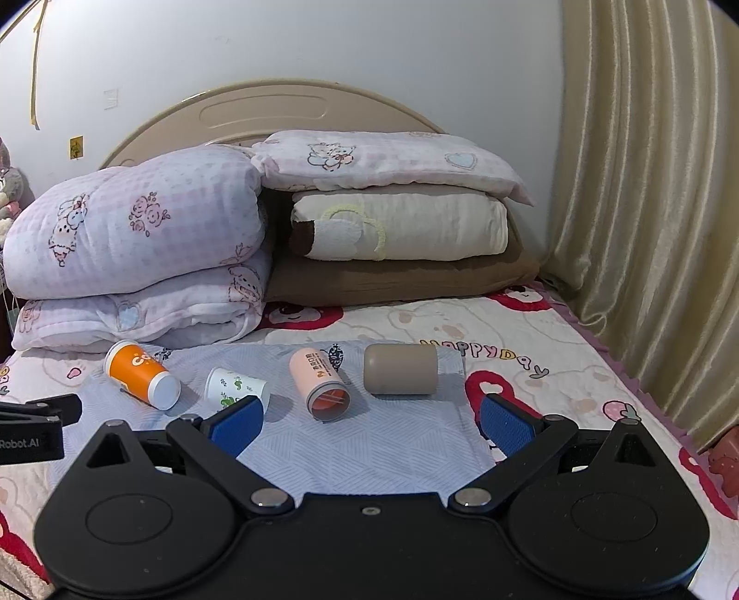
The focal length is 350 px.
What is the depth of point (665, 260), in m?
0.62
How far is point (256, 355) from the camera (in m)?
0.58
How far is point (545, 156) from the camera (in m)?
1.09
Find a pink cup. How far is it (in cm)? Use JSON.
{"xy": [321, 381], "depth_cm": 44.2}
